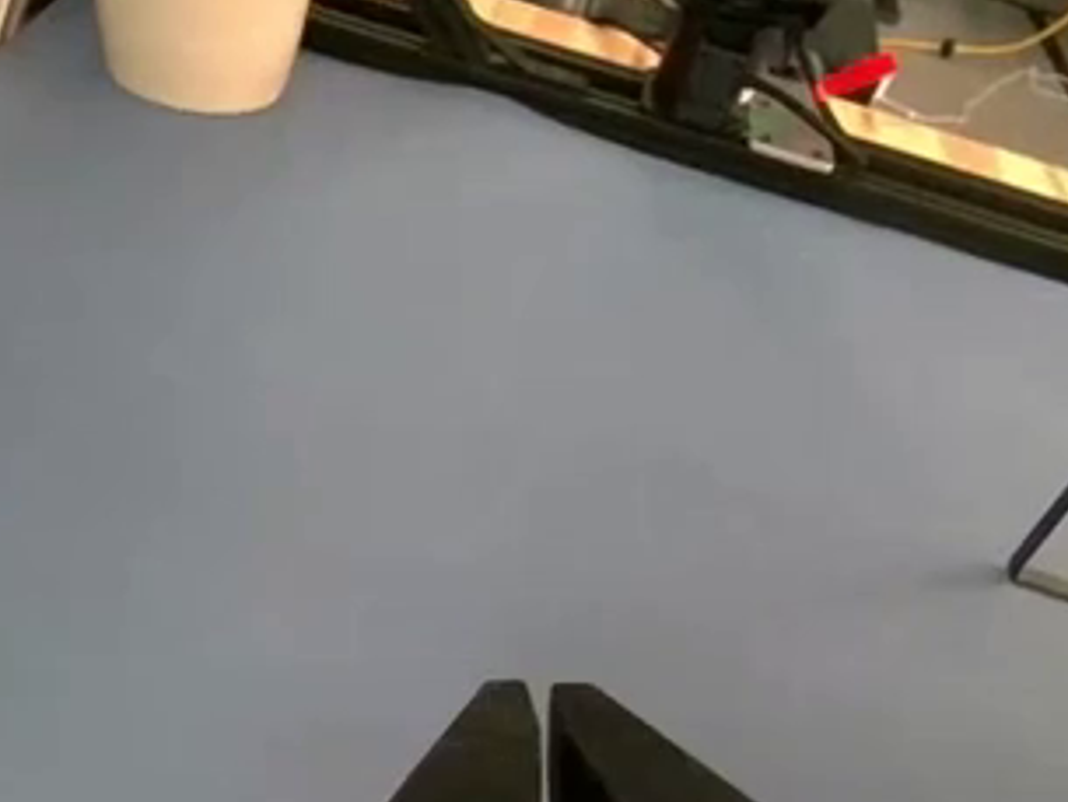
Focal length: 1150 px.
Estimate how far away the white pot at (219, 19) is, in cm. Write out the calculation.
True size: about 9.9 cm
Edges: (99, 19), (302, 19)
Size in the image = 302 - 99 = 203 px
Depth = focal length * true size / size in the image = 1150 * 9.9 / 203 = 56.1 cm
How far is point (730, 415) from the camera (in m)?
0.493
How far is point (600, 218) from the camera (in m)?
0.594
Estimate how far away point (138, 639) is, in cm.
34.2
